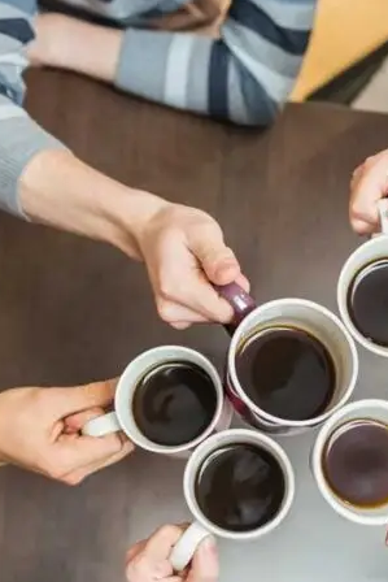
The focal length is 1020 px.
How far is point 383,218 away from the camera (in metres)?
0.88

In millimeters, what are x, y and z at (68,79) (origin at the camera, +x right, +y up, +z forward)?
(-130, 218, 1089)

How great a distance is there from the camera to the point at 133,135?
1074 millimetres

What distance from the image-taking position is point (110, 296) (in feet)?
3.36

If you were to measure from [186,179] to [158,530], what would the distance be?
0.39 m

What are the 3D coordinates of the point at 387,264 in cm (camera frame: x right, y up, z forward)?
(17, 2, 87)

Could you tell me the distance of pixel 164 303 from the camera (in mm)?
898

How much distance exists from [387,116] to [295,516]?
1.42ft

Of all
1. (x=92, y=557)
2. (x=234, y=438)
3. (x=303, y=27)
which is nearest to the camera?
(x=234, y=438)

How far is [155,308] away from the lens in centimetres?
102

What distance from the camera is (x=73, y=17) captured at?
119 centimetres

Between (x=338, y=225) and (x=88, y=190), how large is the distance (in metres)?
0.26

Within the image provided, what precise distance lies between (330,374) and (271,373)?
0.05 m

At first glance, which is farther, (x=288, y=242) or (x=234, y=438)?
(x=288, y=242)

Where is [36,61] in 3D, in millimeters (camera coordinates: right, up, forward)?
(-161, 235, 1084)

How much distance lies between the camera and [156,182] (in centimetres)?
106

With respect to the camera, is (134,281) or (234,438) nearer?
(234,438)

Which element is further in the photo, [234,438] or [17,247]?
[17,247]

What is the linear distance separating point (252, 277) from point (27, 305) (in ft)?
0.73

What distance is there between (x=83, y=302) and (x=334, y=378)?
0.98ft

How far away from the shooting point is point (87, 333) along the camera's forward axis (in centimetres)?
101

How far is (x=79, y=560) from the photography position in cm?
96

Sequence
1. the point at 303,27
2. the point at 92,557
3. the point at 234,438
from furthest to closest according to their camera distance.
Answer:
the point at 303,27, the point at 92,557, the point at 234,438
